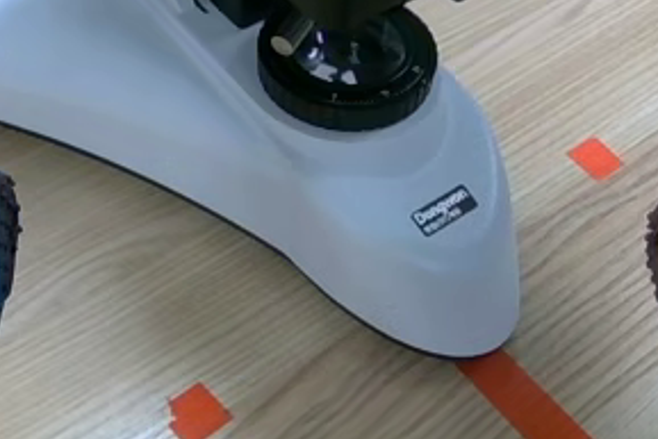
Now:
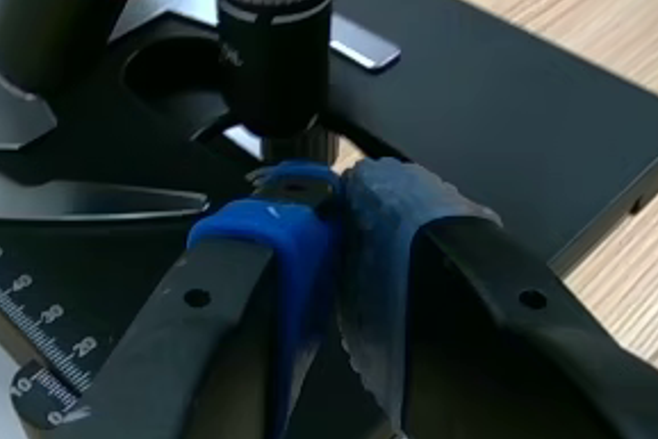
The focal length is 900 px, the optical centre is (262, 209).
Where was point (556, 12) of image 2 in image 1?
out of view
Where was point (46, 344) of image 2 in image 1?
out of view
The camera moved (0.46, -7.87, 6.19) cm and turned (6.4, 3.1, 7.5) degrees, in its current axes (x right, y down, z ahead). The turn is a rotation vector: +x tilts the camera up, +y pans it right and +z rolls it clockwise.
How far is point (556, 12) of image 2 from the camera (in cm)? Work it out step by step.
Same point in image 1: out of view, so can't triangulate
Depth by eye ≈ 54.1 cm
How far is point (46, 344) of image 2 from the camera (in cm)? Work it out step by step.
Same point in image 1: out of view, so can't triangulate
Depth by eye ≈ 15.5 cm
